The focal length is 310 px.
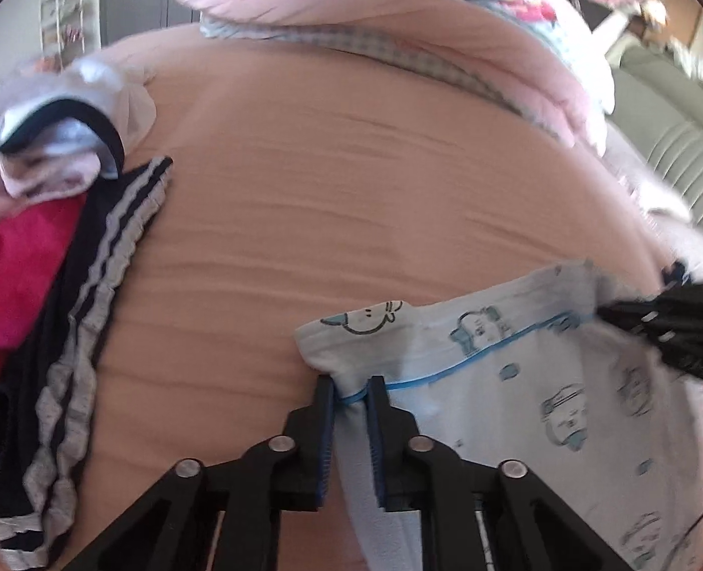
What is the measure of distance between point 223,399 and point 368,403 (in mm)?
55

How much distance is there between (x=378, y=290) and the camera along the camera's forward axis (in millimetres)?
152

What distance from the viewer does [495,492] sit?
0.06 m

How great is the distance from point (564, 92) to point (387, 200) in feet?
1.75

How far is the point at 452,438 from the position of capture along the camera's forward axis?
0.378 ft

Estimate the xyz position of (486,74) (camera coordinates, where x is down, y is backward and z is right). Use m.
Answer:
(-0.387, -0.429, 0.244)

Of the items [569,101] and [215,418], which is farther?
[569,101]

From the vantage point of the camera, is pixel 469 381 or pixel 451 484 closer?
pixel 451 484

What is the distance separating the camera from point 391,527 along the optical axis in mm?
92

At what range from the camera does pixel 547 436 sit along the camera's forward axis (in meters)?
0.12

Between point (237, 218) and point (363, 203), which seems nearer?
point (237, 218)

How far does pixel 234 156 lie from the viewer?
0.20 metres

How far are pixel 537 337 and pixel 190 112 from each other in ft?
1.08

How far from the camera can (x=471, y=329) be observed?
146mm

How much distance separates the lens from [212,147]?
0.20m

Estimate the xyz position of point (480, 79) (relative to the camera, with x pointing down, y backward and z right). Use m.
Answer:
(-0.385, -0.443, 0.236)

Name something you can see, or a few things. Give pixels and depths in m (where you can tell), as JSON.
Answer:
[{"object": "pink quilt", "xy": [403, 22]}, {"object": "peach bedsheet", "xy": [328, 188], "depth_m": 0.192}]

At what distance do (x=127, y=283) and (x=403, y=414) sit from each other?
0.14m
